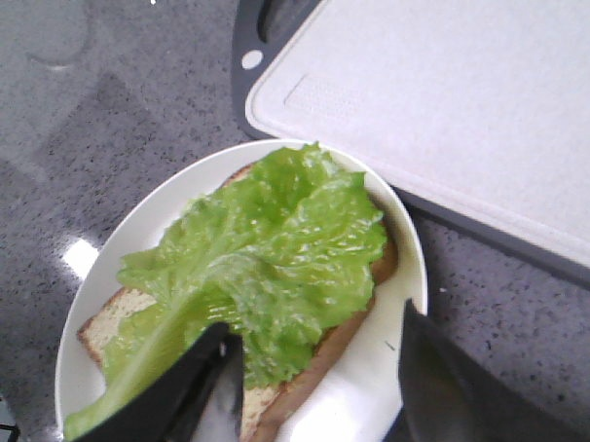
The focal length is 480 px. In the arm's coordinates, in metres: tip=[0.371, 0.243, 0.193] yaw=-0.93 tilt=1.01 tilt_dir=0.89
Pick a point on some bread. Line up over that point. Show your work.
Bread: at (269, 406)
Spot straight below the gripper: (392, 413)
Gap right in the image: about -0.047 m
Gap up in the image: about 0.007 m
Image right, in the arm's axes = (cos(yaw), sin(yaw)) = (cos(-0.93), sin(-0.93)) = (0.598, -0.802)
Image up, in the arm's axes = (-sin(yaw), cos(yaw)) = (0.802, 0.598)
Move = gap right * image right + gap up * image up = -0.047 * (0.598, -0.802) + 0.007 * (0.802, 0.598) = (-0.022, 0.042) m
New position = tip + move = (0.371, 0.243) + (-0.022, 0.042) = (0.349, 0.285) m
Length of the move = sqrt((-0.022)^2 + 0.042^2) = 0.047 m
Lined up before the move (within 0.02 m)? 0.047 >= 0.02, so no
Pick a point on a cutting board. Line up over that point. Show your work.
Cutting board: at (483, 106)
Spot straight below the gripper: (392, 413)
Gap right in the image: about 0.058 m
Gap up in the image: about 0.136 m
Image right, in the arm's axes = (cos(yaw), sin(yaw)) = (cos(-0.93), sin(-0.93)) = (0.598, -0.802)
Image up, in the arm's axes = (-sin(yaw), cos(yaw)) = (0.802, 0.598)
Move = gap right * image right + gap up * image up = 0.058 * (0.598, -0.802) + 0.136 * (0.802, 0.598) = (0.144, 0.035) m
New position = tip + move = (0.371, 0.243) + (0.144, 0.035) = (0.515, 0.278) m
Length of the move = sqrt(0.144^2 + 0.035^2) = 0.148 m
Lined up before the move (within 0.02 m)? 0.148 >= 0.02, so no
